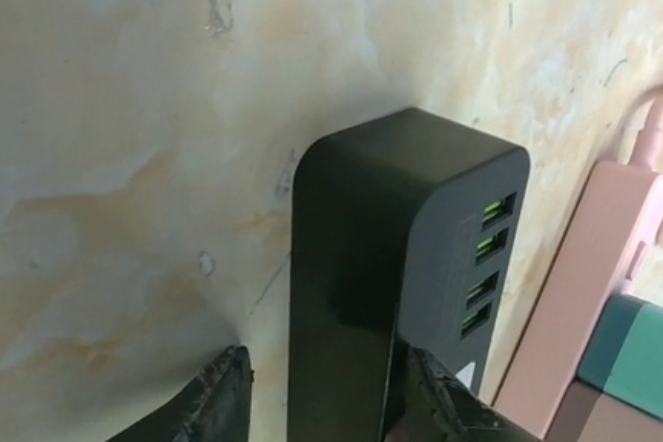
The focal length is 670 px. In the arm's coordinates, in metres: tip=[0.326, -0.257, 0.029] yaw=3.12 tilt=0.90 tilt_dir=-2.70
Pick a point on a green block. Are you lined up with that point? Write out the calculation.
Green block: at (651, 355)
Where the gripper would land if it went straight down: (272, 335)
Gap right in the picture ≈ 0.166 m
Gap up in the picture ≈ -0.070 m
Picture right, in the arm's axes = (cos(yaw), sin(yaw)) = (cos(3.12), sin(3.12)) = (-1.000, 0.022)
Picture up, in the arm's axes = (-sin(yaw), cos(yaw)) = (-0.022, -1.000)
Move = gap right × picture right + gap up × picture up = 0.166 × (-1.000, 0.022) + (-0.070) × (-0.022, -1.000) = (-0.164, 0.074) m
Target = tip + move = (0.326, -0.257) + (-0.164, 0.074) = (0.162, -0.183) m
Distance to move = √((-0.164)² + 0.074²) = 0.180 m
Lined up (within 0.02 m)? 0.180 ≥ 0.02, so no
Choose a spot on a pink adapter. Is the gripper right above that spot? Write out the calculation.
Pink adapter: at (633, 212)
Where the gripper would land if it went straight down: (272, 335)
Gap right in the picture ≈ 0.186 m
Gap up in the picture ≈ -0.021 m (measured in the arm's xy plane; from this camera angle, the point appears above the landing spot)
Picture right, in the arm's axes = (cos(yaw), sin(yaw)) = (cos(3.12), sin(3.12)) = (-1.000, 0.022)
Picture up, in the arm's axes = (-sin(yaw), cos(yaw)) = (-0.022, -1.000)
Move = gap right × picture right + gap up × picture up = 0.186 × (-1.000, 0.022) + (-0.021) × (-0.022, -1.000) = (-0.186, 0.025) m
Target = tip + move = (0.326, -0.257) + (-0.186, 0.025) = (0.140, -0.232) m
Distance to move = √((-0.186)² + 0.025²) = 0.188 m
Lined up (within 0.02 m)? 0.188 ≥ 0.02, so no
